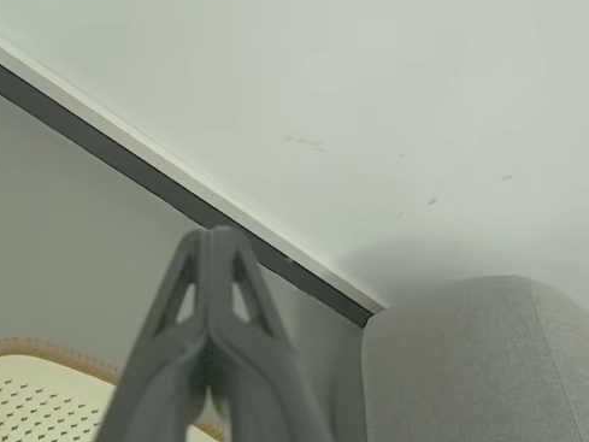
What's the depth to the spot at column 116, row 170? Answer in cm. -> 74.0 centimetres
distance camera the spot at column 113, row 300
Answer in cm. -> 64.0 centimetres
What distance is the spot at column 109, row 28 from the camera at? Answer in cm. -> 60.8 centimetres
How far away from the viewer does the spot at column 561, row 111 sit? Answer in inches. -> 27.4 inches
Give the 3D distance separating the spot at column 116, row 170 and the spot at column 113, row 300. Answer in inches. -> 7.4 inches
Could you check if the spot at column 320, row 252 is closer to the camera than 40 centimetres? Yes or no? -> No
